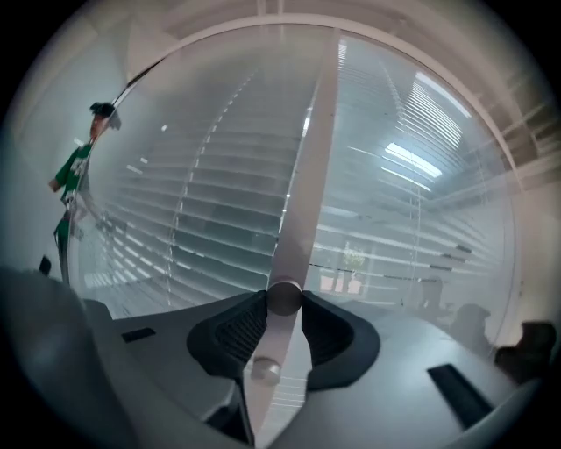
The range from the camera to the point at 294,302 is 10.0 cm.
